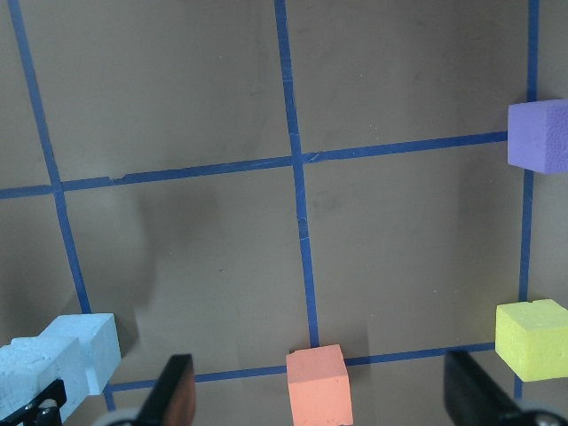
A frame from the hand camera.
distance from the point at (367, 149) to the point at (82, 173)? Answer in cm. 28.9 cm
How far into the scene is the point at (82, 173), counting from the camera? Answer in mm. 416 mm
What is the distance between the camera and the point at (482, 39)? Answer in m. 0.391 m
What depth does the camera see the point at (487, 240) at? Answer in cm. 44.3 cm
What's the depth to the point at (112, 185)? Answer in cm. 41.9 cm
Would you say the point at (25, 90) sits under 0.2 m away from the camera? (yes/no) no
